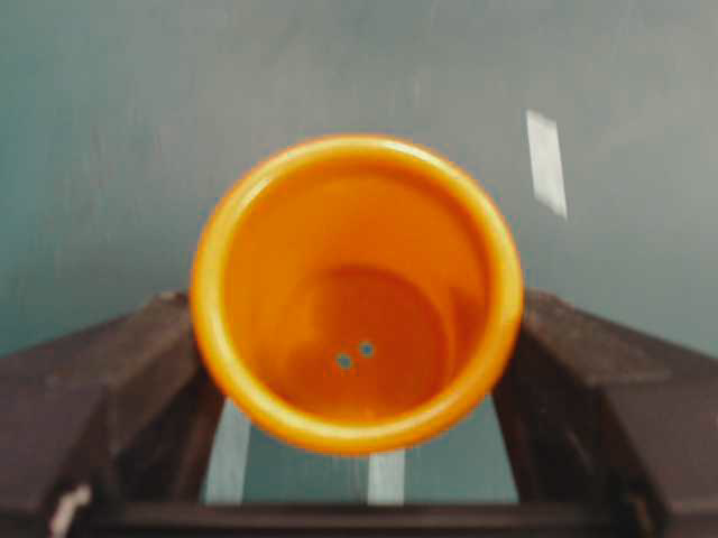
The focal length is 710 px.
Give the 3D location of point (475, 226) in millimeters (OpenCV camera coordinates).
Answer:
(23, -7, 126)

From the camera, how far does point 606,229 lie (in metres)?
0.256

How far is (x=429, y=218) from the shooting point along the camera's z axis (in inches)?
5.36

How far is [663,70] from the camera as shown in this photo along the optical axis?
0.288 m

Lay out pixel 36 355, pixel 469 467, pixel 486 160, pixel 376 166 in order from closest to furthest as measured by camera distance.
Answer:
pixel 36 355
pixel 376 166
pixel 469 467
pixel 486 160

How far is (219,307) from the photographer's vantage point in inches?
4.51

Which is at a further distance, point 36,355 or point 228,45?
point 228,45

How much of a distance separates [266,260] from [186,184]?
0.137m

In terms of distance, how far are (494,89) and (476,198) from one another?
17.3 centimetres

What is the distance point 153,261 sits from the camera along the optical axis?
0.251 m

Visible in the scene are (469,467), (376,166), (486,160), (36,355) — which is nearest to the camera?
(36,355)

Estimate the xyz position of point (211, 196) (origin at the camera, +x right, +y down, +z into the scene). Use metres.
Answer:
(-0.050, -0.025, 0.263)

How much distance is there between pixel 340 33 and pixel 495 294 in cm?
20.8

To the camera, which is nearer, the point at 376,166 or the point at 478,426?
the point at 376,166

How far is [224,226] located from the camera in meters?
0.121

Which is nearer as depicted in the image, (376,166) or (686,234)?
(376,166)

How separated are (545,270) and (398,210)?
0.411ft

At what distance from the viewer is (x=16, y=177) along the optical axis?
267 mm

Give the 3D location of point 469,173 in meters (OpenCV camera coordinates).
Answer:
(0.046, -0.034, 0.267)

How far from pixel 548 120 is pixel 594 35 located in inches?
1.99

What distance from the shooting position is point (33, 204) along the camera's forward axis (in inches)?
10.32

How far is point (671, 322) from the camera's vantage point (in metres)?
0.240

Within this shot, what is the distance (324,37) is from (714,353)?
0.625 ft
